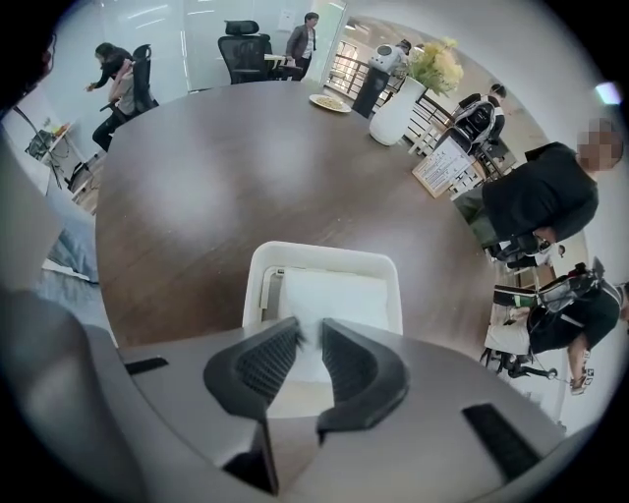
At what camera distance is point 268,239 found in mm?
182

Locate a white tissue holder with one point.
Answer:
(324, 258)

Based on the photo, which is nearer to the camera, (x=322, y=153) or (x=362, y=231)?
(x=362, y=231)

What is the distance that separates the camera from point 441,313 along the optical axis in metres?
0.21

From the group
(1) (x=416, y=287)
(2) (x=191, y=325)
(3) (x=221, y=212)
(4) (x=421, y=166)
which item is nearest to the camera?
(2) (x=191, y=325)

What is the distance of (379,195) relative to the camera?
10.66 inches

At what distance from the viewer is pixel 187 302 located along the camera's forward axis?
0.13 metres

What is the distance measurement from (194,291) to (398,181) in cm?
43.7

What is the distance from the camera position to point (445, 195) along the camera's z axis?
0.38 metres

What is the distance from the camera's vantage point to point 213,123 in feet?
0.80

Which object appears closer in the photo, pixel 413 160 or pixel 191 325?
pixel 191 325

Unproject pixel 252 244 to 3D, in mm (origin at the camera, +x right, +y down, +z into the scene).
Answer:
(-74, -4, 174)

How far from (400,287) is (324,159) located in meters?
0.27

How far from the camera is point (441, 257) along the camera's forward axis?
0.26 metres

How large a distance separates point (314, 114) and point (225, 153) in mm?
303

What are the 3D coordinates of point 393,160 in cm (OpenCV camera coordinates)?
(22.6, -24.3, 35.0)

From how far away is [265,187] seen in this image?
8.26 inches

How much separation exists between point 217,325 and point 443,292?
1.219ft
